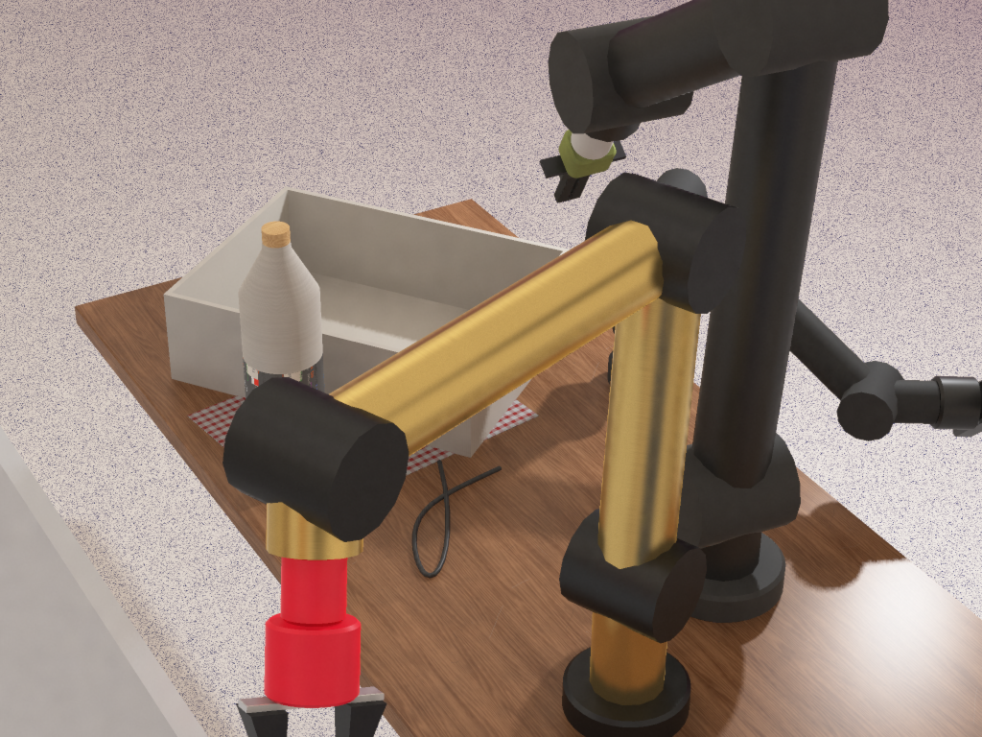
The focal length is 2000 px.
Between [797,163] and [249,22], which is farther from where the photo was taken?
[249,22]

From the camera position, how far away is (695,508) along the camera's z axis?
1995 mm

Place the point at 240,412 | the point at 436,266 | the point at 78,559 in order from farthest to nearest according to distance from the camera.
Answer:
1. the point at 436,266
2. the point at 78,559
3. the point at 240,412

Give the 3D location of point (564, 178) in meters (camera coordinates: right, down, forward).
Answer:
(0.080, -0.209, 2.193)

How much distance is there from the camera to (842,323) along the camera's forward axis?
12.554ft

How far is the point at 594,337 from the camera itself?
5.339 feet

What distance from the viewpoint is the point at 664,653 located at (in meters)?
1.899

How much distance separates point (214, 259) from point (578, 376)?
0.470 meters

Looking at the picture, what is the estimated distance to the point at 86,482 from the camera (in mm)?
3382

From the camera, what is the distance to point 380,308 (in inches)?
101.41

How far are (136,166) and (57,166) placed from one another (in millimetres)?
172

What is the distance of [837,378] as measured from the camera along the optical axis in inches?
86.77

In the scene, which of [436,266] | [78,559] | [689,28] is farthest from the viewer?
[436,266]

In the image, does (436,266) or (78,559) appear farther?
(436,266)

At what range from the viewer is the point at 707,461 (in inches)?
78.44

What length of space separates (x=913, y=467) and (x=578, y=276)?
1956 millimetres

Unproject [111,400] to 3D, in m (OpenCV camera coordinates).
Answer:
(-0.680, 0.058, 3.588)

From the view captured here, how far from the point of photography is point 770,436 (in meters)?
1.975

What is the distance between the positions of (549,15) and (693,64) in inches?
129.51

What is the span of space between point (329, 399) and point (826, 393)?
2252mm

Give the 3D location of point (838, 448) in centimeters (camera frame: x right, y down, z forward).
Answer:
(60.4, 13.9, 348.0)

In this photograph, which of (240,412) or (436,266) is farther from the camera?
(436,266)

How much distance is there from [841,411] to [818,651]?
0.296 m
